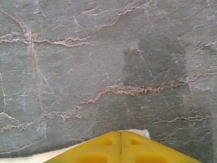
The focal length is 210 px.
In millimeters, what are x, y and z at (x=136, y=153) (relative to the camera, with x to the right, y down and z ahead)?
(9, 24, 73)

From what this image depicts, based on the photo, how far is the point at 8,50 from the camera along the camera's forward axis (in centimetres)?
10.8

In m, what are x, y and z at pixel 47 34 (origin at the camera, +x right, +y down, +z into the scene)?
(-0.030, -0.023, 0.103)

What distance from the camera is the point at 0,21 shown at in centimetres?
10.7

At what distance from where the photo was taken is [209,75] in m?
0.089

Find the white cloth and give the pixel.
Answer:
(141, 132)

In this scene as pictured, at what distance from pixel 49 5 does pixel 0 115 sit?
0.061 metres

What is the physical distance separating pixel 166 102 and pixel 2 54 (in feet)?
0.276

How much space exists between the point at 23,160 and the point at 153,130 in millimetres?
66

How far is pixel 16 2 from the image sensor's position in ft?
0.343

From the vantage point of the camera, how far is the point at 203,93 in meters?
0.091

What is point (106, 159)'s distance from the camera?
0.240ft

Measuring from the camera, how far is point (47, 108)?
10.6 cm

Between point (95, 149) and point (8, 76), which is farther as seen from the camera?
point (8, 76)

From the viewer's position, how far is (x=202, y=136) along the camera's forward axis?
0.092 meters

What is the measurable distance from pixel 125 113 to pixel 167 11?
50mm

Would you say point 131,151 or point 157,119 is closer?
point 131,151
